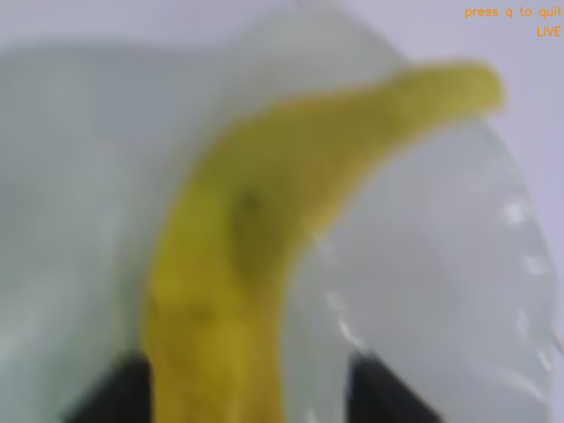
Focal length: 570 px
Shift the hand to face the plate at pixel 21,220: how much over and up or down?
0.065 m left, 0.022 m up.
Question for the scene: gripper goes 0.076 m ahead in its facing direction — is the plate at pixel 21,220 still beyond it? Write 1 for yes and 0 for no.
0
